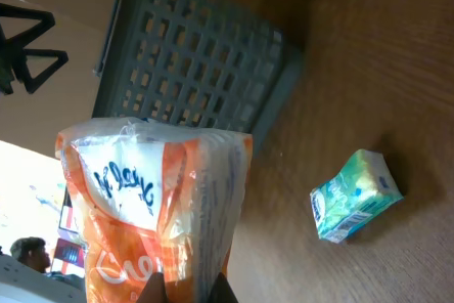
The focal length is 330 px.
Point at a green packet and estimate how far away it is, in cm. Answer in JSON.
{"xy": [361, 192], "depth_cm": 26.2}
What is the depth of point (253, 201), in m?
0.526
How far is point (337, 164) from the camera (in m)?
0.352
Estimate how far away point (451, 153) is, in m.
0.233
